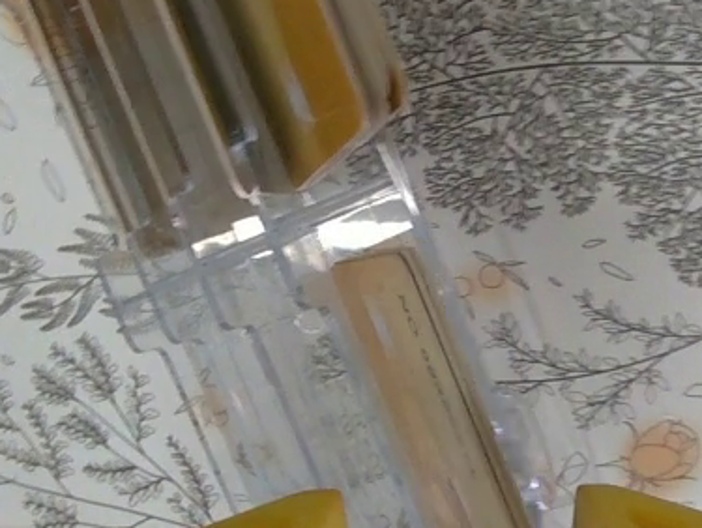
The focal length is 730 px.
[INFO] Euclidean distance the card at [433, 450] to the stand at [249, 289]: 6.9 cm.
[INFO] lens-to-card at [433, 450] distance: 20.6 cm.
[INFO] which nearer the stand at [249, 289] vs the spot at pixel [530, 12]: The spot at pixel [530, 12].
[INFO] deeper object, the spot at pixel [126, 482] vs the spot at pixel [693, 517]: The spot at pixel [126, 482].
